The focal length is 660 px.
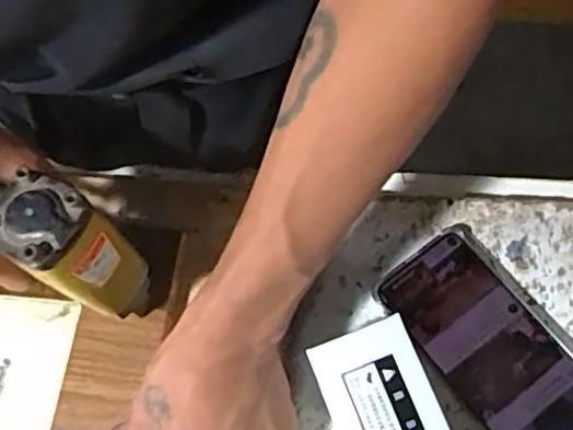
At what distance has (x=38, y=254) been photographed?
0.325 m

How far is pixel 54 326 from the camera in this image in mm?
487

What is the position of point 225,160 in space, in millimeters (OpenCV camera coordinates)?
(-40, -37, 462)

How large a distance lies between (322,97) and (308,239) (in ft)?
0.241

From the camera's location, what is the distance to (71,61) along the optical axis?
32.7cm

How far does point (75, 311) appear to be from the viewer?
48.8cm

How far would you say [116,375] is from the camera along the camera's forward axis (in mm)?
450

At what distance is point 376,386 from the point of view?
37.7 centimetres

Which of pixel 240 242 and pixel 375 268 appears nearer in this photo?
pixel 240 242

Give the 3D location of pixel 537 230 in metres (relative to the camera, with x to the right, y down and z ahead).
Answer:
(0.180, 0.011, 0.455)

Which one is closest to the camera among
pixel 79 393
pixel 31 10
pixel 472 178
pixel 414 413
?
pixel 31 10

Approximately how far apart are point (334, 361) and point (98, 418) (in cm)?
16.3

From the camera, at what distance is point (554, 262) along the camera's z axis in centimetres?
44.3

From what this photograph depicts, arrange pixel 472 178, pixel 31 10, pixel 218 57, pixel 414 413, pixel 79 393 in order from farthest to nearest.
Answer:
pixel 472 178 → pixel 79 393 → pixel 414 413 → pixel 218 57 → pixel 31 10

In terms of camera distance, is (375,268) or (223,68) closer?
(223,68)

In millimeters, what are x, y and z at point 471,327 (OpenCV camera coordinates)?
(123, 74, 421)

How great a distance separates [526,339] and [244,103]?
0.782 ft

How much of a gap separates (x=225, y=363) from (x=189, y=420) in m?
0.037

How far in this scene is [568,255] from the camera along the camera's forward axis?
0.444 metres

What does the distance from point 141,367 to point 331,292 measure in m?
0.137

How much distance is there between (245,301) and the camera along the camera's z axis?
0.348 m

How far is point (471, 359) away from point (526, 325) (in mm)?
43

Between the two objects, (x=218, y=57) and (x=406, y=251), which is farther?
(x=406, y=251)
